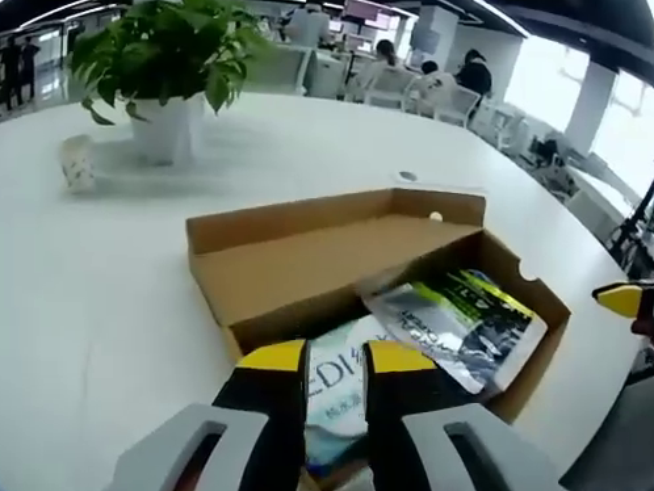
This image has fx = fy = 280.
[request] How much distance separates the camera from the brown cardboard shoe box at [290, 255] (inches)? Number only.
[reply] 10.7
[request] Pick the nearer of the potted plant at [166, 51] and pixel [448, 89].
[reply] potted plant at [166, 51]
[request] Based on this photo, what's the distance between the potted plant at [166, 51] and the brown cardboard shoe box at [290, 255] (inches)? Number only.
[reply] 13.1
